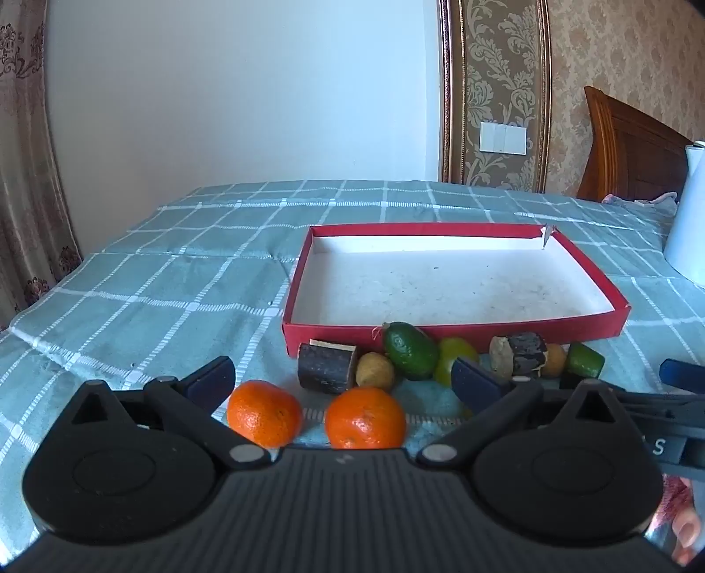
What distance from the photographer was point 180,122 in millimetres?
784

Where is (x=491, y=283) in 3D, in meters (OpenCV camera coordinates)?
(0.156, 0.005, 0.323)

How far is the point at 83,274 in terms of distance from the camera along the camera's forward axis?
1.240 feet

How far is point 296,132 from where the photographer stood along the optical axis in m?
0.853

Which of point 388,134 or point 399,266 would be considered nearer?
point 399,266

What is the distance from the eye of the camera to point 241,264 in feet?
1.246

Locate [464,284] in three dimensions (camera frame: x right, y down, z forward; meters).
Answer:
(0.125, 0.007, 0.323)

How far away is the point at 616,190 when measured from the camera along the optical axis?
0.852 m

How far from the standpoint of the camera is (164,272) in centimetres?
37.2

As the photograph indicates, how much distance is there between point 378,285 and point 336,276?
0.047 m

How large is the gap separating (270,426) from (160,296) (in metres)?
0.241

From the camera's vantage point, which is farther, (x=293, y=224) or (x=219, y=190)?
(x=219, y=190)

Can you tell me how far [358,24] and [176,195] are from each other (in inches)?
28.86

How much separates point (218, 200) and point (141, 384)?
0.495 m

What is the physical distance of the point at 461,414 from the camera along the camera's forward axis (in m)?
0.190

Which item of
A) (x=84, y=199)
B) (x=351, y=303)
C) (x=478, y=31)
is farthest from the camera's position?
(x=84, y=199)

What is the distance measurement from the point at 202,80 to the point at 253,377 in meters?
0.873

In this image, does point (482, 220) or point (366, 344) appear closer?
point (366, 344)

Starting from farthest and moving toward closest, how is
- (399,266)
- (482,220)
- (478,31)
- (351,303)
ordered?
1. (478,31)
2. (482,220)
3. (399,266)
4. (351,303)

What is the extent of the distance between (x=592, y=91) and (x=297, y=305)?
4.210ft

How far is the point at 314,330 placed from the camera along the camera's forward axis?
224 millimetres

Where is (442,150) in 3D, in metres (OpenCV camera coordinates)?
(0.275, -0.356, 0.833)

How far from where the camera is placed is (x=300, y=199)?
0.582 meters
